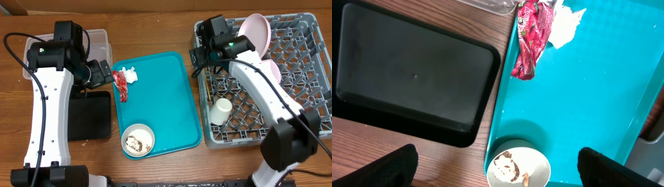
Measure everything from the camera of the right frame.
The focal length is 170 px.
The black tray at (410, 78) is located 26 centimeters from the end effector's fingertips.
The red wrapper at (529, 47) is located 21 centimeters from the end effector's fingertips.
The off-white bowl at (519, 167) is located 28 centimeters from the end effector's fingertips.
The white tissue at (563, 26) is located 24 centimeters from the end effector's fingertips.
